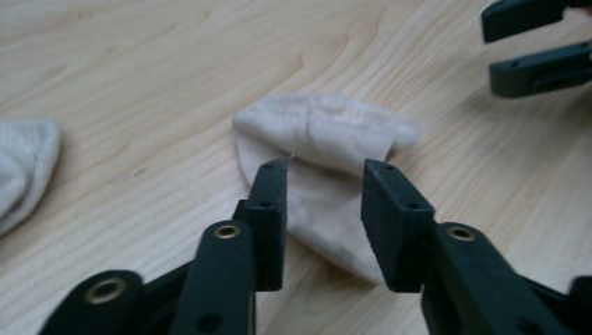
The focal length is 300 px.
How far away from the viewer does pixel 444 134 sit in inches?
7.31

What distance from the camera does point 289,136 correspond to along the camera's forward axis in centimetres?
15.8

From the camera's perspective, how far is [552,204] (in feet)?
0.523

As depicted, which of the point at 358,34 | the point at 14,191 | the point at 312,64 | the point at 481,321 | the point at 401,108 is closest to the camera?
the point at 481,321

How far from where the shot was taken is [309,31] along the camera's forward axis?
24.7 centimetres

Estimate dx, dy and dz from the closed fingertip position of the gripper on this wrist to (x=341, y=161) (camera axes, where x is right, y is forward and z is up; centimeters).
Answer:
(1.2, 3.0, 1.1)

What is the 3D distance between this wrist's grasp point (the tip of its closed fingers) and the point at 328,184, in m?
0.039

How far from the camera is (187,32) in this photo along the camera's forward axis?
9.33 inches

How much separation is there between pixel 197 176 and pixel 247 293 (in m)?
0.116

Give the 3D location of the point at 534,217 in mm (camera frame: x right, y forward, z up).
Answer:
(122, 154, -25)

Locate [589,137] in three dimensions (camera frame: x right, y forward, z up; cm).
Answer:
(18.5, 19.0, 1.9)

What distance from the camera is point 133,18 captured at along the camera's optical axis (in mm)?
245

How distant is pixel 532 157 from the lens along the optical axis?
178 millimetres

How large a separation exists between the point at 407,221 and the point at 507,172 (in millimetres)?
135

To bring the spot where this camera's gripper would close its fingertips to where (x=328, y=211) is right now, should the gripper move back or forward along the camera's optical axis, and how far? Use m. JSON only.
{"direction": "forward", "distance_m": 0.025}

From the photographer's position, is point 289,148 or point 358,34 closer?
point 289,148

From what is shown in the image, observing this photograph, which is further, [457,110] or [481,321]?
[457,110]

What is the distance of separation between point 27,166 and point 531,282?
187mm

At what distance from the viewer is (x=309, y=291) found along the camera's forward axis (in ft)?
0.418

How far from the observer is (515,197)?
0.160 metres

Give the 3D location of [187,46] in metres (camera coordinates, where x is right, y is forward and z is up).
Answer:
(-0.081, 0.226, 0.091)

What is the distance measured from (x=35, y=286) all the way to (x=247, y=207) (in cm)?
11.3

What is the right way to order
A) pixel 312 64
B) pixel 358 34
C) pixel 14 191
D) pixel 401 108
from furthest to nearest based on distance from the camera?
pixel 358 34 > pixel 312 64 > pixel 401 108 > pixel 14 191

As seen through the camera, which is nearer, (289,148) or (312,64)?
(289,148)

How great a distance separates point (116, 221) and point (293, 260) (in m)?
0.085

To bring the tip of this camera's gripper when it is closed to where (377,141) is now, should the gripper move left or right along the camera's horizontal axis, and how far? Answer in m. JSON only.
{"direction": "right", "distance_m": 0.031}

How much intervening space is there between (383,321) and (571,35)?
0.305 metres
